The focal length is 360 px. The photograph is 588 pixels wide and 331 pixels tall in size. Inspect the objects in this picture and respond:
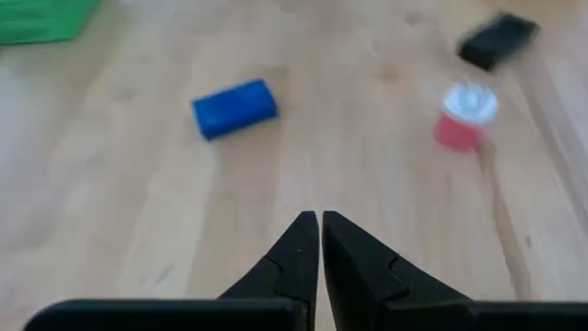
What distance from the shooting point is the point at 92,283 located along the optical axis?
0.22m

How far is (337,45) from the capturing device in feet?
1.10

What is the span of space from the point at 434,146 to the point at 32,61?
0.40 m

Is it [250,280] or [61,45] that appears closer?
[250,280]

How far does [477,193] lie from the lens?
9.19 inches

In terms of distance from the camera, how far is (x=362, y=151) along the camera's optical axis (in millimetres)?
261

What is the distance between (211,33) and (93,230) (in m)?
0.23

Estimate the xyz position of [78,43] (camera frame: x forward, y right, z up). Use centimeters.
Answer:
(37.7, -23.4, 13.3)

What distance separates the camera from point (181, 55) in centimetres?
34.7

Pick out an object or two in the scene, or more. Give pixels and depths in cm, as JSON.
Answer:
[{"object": "blue block", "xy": [234, 107], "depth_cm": 27.5}]

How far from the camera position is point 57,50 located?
1.223ft

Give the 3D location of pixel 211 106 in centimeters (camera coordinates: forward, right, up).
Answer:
(27.8, -6.5, 4.6)

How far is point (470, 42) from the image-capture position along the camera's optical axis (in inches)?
11.71

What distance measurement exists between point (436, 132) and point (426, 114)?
0.02m

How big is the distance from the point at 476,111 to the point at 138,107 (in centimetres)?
26.5

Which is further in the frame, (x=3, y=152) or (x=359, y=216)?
(x=3, y=152)

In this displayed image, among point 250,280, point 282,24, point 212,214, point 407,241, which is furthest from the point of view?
point 282,24

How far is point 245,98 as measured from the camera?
11.02 inches
